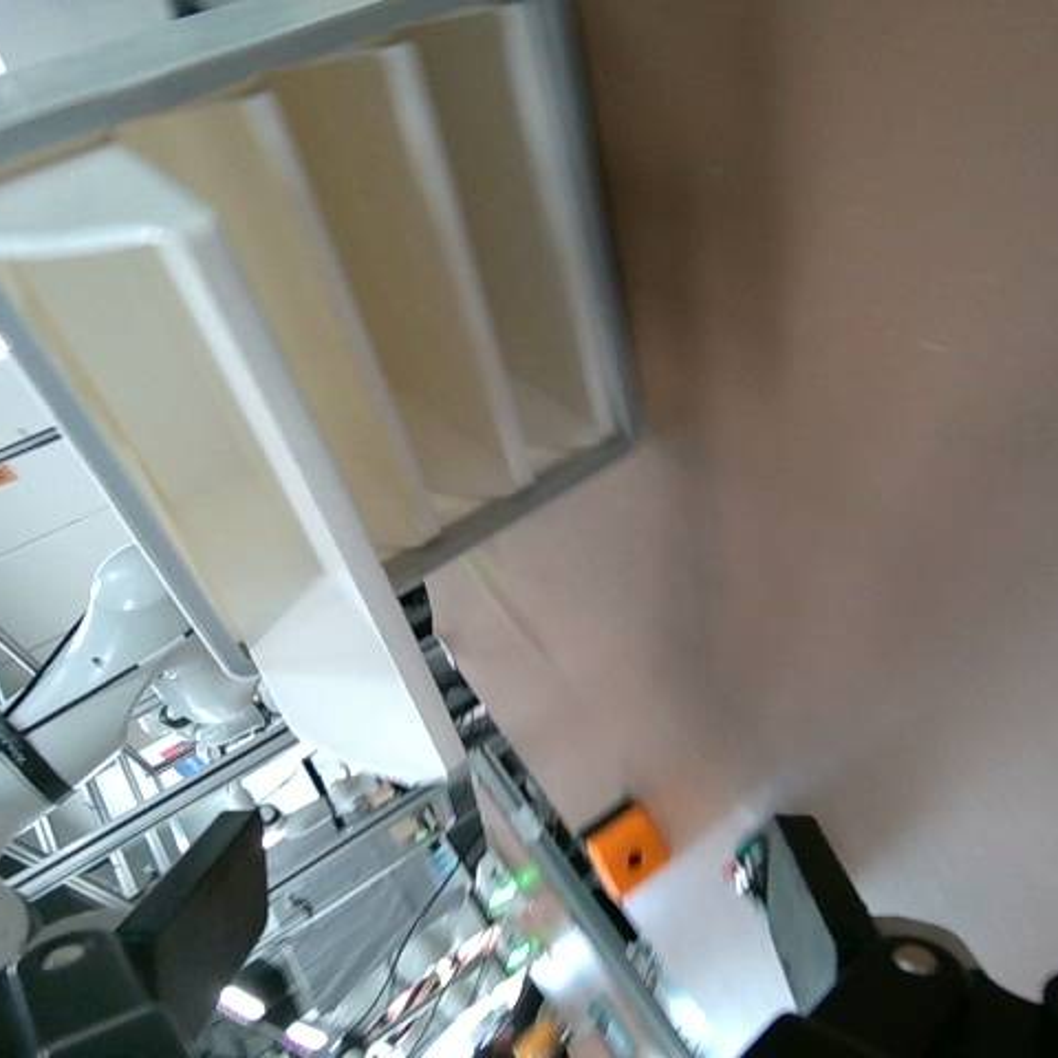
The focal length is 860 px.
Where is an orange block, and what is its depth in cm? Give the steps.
Pixel: (624, 843)
Edge pixels: (604, 820), (645, 877)
Span in the image = sqrt((645 - 604)**2 + (877 - 820)**2) = 70 px
Physical span ~ 8.5 cm
Distance from the camera = focal length * physical span / span in the image = 860 * 8.5 / 70 = 104.4 cm
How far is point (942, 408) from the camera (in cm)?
33.4
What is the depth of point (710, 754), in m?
0.73
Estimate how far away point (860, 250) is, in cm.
32.9
